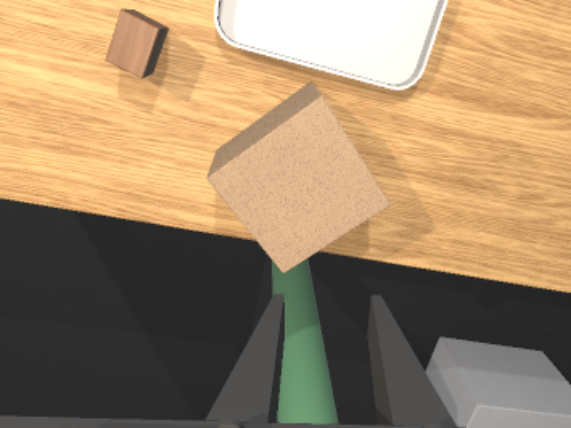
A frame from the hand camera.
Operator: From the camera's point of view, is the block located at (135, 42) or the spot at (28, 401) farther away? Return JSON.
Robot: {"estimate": "spot at (28, 401)"}
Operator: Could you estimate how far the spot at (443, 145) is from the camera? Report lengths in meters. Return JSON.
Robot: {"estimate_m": 0.49}
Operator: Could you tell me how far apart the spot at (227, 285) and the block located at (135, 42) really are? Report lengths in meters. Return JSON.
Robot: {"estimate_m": 1.17}
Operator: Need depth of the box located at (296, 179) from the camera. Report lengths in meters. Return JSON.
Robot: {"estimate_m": 0.40}
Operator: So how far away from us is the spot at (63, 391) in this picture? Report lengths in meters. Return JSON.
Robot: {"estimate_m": 1.63}
